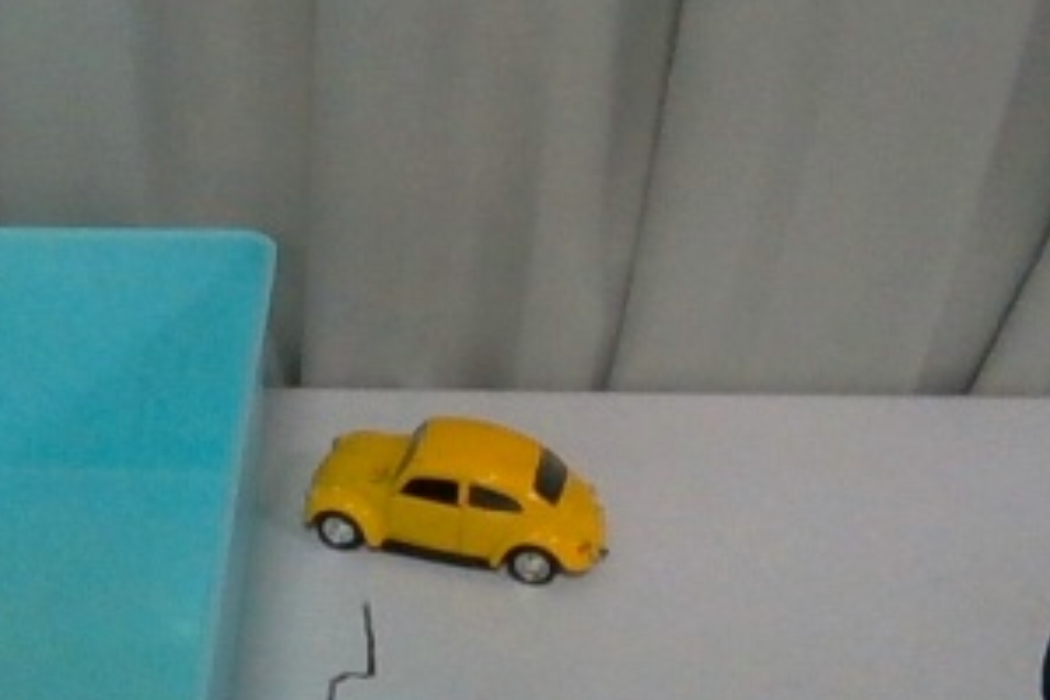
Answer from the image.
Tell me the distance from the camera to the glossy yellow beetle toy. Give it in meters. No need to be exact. 0.47m
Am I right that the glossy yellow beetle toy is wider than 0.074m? No
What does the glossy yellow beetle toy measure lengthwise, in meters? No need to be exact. 0.10m
